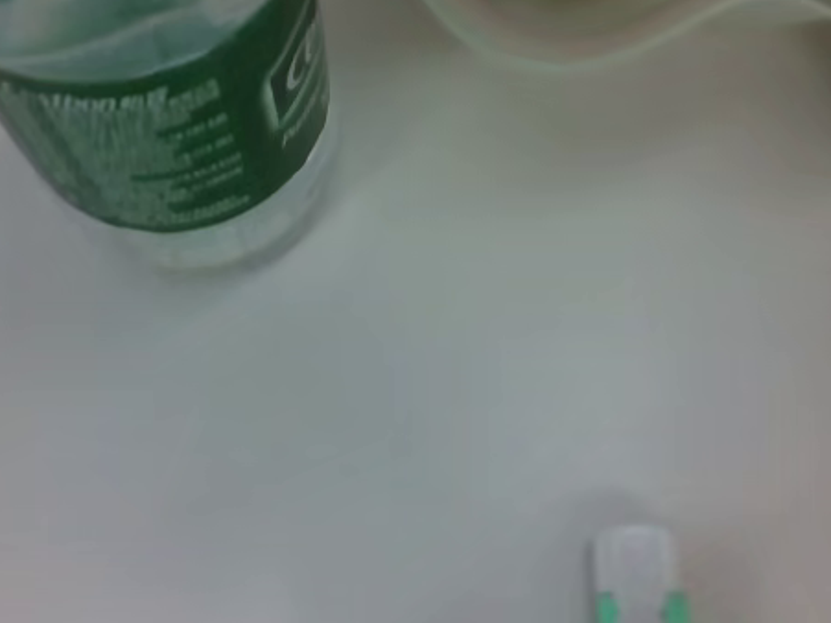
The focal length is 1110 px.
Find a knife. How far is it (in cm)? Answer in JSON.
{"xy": [640, 611], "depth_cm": 19.9}
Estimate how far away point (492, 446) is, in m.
0.217
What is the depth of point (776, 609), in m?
0.206
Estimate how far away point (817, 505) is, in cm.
21.2
